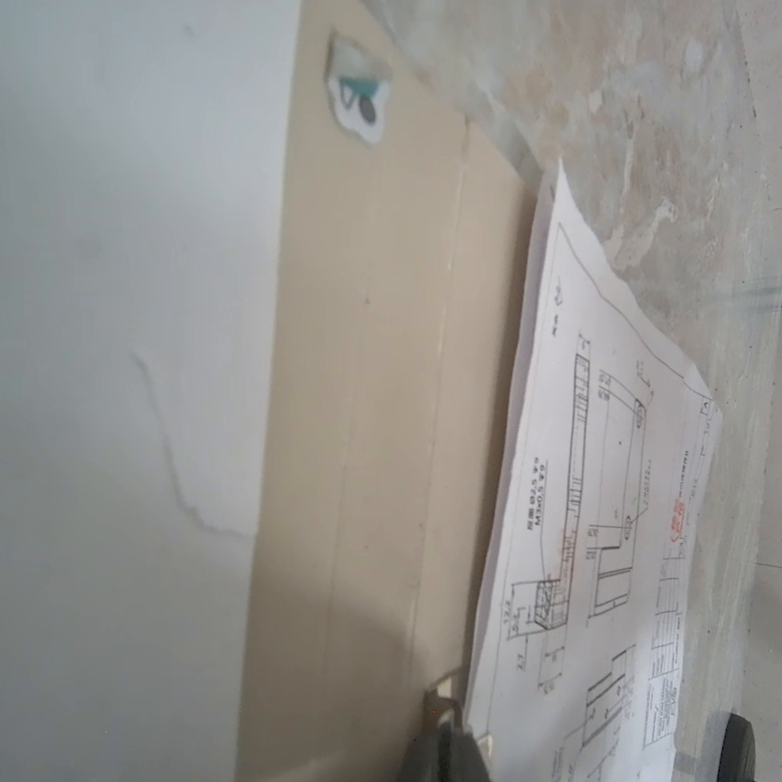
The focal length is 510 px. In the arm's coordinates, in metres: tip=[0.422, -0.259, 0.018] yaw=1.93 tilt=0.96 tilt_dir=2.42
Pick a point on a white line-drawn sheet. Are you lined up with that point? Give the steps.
White line-drawn sheet: pixel (611, 407)
Spot straight below the gripper: (404, 746)
Error right in the image ≈ 0.090 m
Error up in the image ≈ 0.064 m
Image right, in the arm's axes = (cos(yaw), sin(yaw)) = (cos(1.93), sin(1.93)) = (-0.352, 0.936)
Image up, in the arm's axes = (-sin(yaw), cos(yaw)) = (-0.936, -0.352)
Move = error right × image right + error up × image up = 0.090 × (-0.352, 0.936) + 0.064 × (-0.936, -0.352) = (-0.092, 0.062) m
Target = tip + move = (0.422, -0.259) + (-0.092, 0.062) = (0.330, -0.197) m
Distance to move = √((-0.092)² + 0.062²) = 0.111 m
Lined up (within 0.02 m)? 0.111 ≥ 0.02, so no
